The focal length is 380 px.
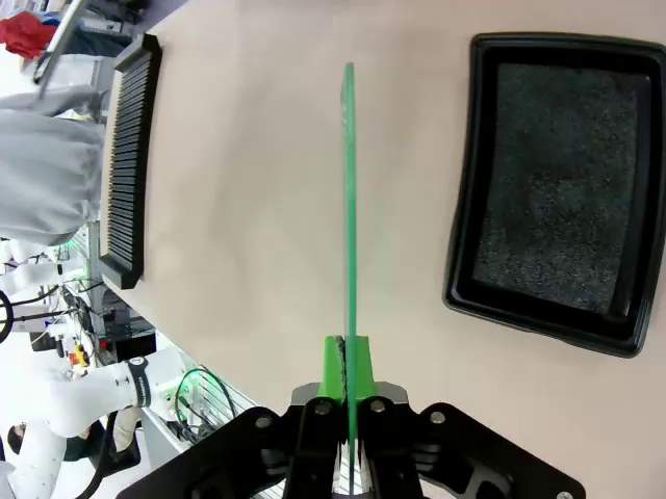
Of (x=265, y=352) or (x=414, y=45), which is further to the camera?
(x=265, y=352)

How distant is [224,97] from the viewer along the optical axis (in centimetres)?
44.7

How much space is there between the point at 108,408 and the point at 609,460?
0.90 metres

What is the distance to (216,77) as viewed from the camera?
0.46m

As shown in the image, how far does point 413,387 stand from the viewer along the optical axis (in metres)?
0.30

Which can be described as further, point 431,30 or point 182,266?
point 182,266

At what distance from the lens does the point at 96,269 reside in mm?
1559

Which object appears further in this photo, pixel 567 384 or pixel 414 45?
pixel 414 45

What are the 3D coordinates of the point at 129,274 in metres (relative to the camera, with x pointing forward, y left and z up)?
(0.626, 0.382, -0.034)

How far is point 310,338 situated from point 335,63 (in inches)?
10.88

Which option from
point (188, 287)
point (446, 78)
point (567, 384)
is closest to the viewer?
point (567, 384)

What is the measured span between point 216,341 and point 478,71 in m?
0.46

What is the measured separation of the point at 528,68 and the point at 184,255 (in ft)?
1.66

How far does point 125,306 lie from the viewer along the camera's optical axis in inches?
71.61

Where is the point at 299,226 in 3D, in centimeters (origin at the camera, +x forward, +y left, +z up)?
(37.6, 3.5, 3.1)

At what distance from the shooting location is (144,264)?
2.133 feet

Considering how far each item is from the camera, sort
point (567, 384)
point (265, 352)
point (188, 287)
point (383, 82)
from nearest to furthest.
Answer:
point (567, 384)
point (383, 82)
point (265, 352)
point (188, 287)

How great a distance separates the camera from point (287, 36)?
0.37m

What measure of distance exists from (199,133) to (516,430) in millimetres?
520

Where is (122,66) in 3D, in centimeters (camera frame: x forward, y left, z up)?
(63.4, 45.2, 40.6)

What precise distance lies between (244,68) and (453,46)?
0.28m

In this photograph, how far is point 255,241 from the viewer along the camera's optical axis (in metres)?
0.42

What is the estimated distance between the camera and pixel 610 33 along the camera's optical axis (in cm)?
17.3
